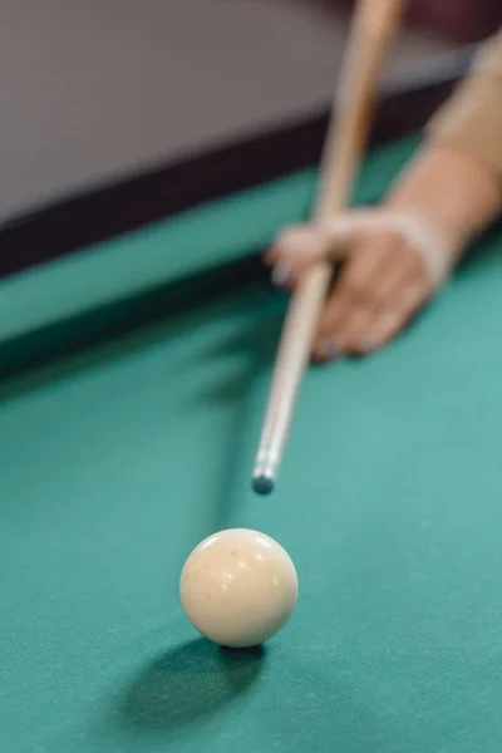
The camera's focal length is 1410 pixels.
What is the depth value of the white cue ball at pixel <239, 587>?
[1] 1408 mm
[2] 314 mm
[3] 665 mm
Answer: [3] 665 mm
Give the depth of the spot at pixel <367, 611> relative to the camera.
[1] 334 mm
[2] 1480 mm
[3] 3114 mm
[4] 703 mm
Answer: [4] 703 mm
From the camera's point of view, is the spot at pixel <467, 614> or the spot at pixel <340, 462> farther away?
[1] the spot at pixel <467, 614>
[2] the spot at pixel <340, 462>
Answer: [2] the spot at pixel <340, 462>
